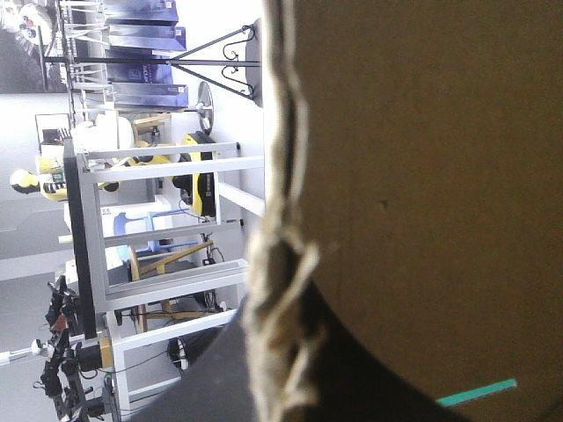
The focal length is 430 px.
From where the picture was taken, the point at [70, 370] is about 1.83 m away.
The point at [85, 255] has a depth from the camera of 1.56 m.
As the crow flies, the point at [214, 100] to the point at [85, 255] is 1.71 m.
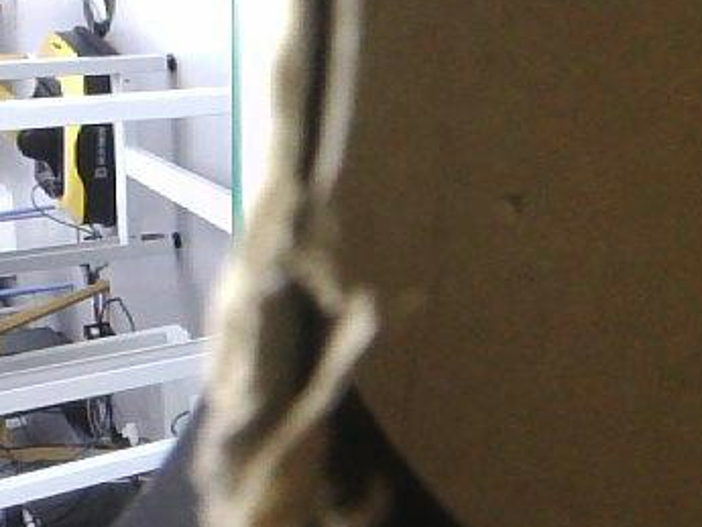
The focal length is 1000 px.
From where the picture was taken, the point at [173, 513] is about 0.08 m away.
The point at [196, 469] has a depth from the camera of 0.09 m.
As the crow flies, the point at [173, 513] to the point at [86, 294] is 3.24 m.
